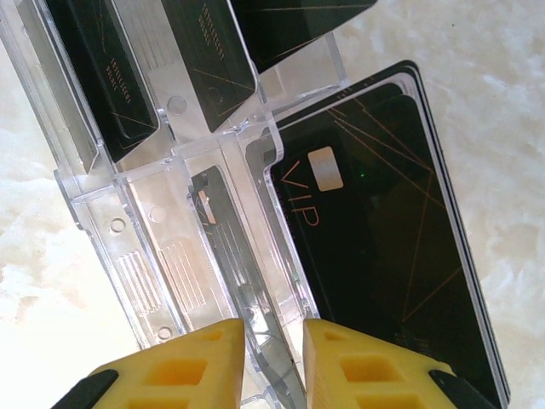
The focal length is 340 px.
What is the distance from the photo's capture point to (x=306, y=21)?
0.087 m

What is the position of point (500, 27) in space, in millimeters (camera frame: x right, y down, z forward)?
(141, -111, 205)

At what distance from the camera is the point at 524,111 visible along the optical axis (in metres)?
0.213

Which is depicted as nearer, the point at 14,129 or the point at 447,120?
the point at 14,129

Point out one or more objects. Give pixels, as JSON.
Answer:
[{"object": "black cards", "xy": [375, 247]}, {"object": "clear rack", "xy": [153, 256]}]

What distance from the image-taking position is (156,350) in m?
0.072

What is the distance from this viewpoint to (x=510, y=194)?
0.216 meters

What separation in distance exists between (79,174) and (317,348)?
14.4cm

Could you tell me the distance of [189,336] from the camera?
0.256ft

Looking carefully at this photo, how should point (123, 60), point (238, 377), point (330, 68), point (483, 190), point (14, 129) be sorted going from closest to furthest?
1. point (238, 377)
2. point (123, 60)
3. point (14, 129)
4. point (330, 68)
5. point (483, 190)

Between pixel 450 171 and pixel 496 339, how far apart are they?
119mm

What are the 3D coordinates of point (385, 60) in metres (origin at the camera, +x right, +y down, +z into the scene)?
(0.065, -0.085, 0.191)

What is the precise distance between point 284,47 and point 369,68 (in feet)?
0.374

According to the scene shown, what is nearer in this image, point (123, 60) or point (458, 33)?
point (123, 60)

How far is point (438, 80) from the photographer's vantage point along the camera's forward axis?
7.83 inches

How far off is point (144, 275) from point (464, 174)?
7.75 inches

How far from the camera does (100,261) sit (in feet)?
0.548

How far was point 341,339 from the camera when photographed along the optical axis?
76mm
